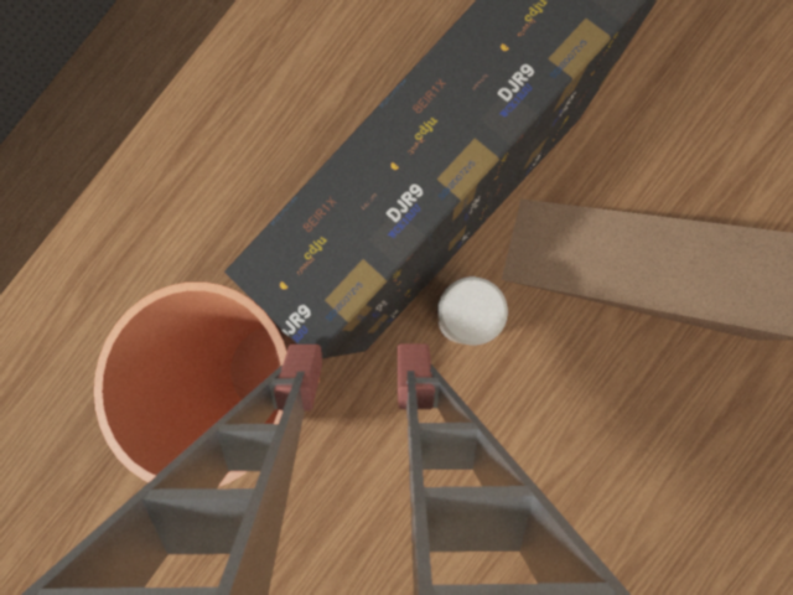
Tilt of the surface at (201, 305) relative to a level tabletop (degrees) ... 82 degrees
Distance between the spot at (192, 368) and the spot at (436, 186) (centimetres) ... 15 centimetres
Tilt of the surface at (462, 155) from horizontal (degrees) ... 0 degrees
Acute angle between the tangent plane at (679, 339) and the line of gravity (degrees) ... 90 degrees
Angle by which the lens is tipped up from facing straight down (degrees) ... 8 degrees
